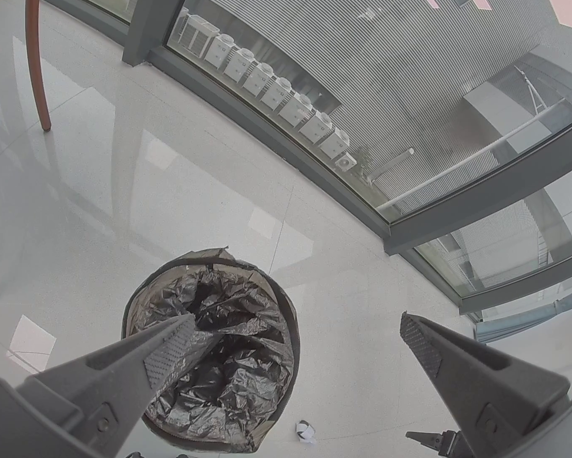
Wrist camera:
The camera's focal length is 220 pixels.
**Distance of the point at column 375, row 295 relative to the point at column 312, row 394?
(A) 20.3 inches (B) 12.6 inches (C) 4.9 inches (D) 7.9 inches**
A

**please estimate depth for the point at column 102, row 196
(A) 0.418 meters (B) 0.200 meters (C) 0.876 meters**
A

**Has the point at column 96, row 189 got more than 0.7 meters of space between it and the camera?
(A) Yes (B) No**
B

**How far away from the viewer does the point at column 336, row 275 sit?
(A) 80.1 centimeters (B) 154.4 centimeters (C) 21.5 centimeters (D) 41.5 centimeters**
A

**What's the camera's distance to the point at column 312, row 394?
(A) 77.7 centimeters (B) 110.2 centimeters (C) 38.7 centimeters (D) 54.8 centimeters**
D

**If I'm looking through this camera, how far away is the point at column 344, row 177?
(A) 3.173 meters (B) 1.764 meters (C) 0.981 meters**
C

